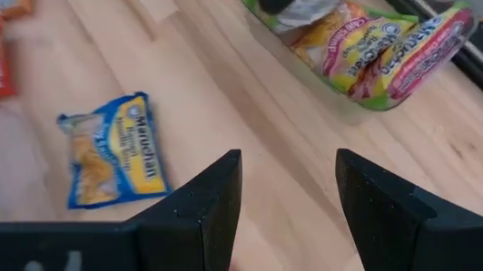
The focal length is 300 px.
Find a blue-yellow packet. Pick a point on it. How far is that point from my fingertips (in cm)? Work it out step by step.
Where the fingertips would meet: at (292, 160), depth ~ 10.9 cm
Blue-yellow packet: at (116, 162), depth ~ 35.0 cm
Forward = object depth - fingertip depth = 35.0 - 10.9 = 24.1 cm
Right of the fingertips ~ -18.7 cm
Down from the fingertips ~ 4.5 cm
Straight-line distance = sqrt(forward**2 + right**2 + down**2) = sqrt(24.1**2 + (-18.7)**2 + 4.5**2) = 30.8 cm
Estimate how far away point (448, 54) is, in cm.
29.7
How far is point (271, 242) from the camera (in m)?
0.351
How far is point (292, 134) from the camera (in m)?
0.388
